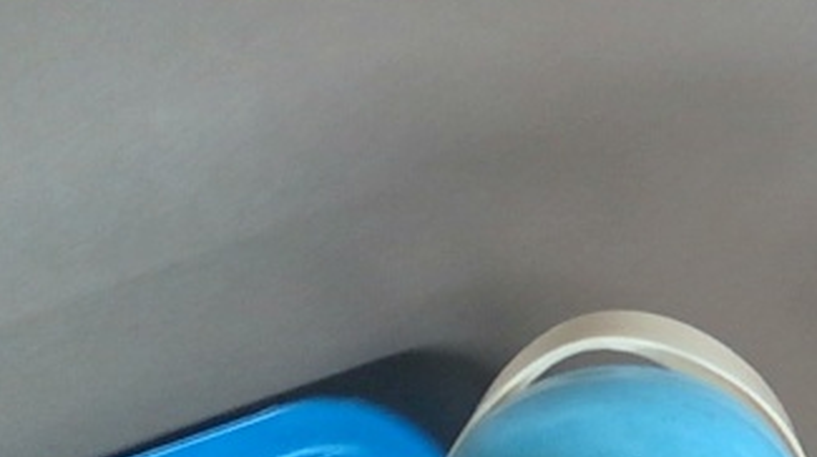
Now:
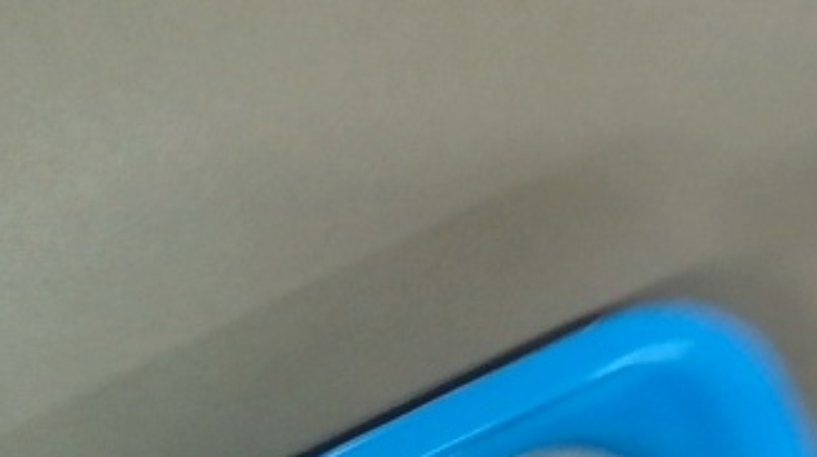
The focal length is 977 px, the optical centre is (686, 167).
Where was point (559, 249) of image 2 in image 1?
[273, 310]
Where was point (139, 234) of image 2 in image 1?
out of view
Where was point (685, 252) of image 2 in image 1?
[408, 327]
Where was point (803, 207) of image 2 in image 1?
[540, 292]
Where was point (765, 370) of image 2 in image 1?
out of view
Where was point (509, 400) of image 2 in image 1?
out of view
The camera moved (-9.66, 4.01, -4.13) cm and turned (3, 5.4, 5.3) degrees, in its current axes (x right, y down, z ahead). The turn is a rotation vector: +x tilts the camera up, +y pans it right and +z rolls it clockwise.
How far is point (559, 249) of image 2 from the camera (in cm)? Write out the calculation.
In image 1: (273, 310)
Lens distortion: small
Corrected for the turn = (273, 310) rotated by (-3, -5.4, -5.3) degrees = (173, 415)
Shift in x = 173 - 559 = -386 px
Pixels from centre = 173 - 686 = -513 px
Depth = (focal length * move right - pixels from centre * move ahead) / shift = (977 * (-9.66) - (-513) * (-4.13)) / (-386) = (-9437.82 - 2118.69) / (-386) = -11556.51 / (-386) = 29.9 cm
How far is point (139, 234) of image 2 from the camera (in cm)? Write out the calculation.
In image 1: out of view, so can't triangulate
Estimated depth ≈ 29.0 cm
